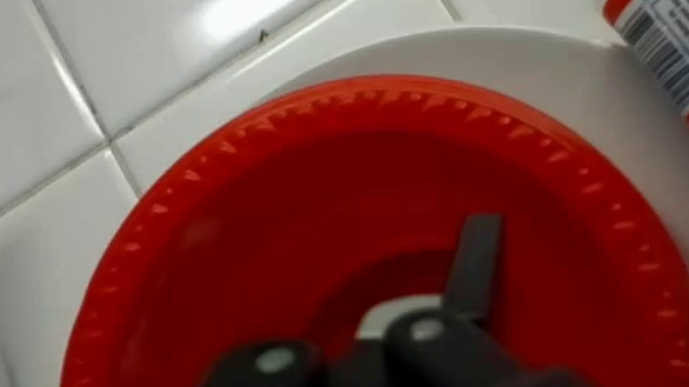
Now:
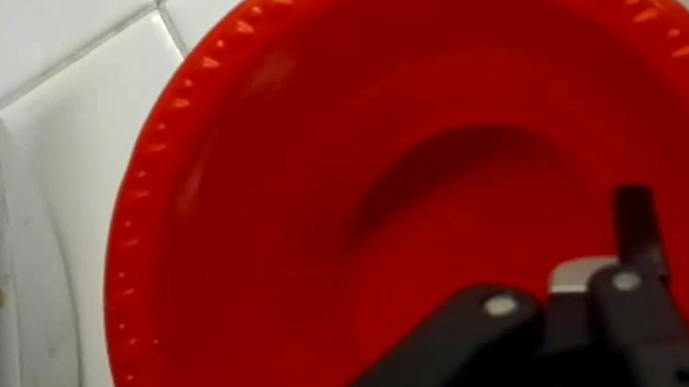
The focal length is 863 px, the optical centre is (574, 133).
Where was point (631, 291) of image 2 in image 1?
on the gripper
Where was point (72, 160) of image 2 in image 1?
[23, 294]
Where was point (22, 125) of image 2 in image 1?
out of view
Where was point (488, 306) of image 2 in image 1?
on the gripper
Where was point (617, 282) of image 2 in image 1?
on the gripper
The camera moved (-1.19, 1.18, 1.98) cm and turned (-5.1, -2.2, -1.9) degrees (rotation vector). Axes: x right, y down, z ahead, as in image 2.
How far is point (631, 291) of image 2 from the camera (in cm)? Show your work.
Same point in image 1: it moves with the camera, so can't triangulate
Depth by eye ≈ 12.5 cm
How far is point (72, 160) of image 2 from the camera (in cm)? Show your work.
Same point in image 1: (23, 294)
Lens distortion: small
With the camera's turn undone = (23, 294) rotated by (5.1, 2.2, 1.9) degrees = (71, 196)
Shift in y = 196 - 160 = 36 px
Pixels from centre = 196 - 133 = 63 px
Depth = (focal length * move down - pixels from centre * move ahead) / shift = (863 * 1.18 - 63 * 1.98) / 36 = (1018.34 - 124.74) / 36 = 893.6 / 36 = 24.8 cm
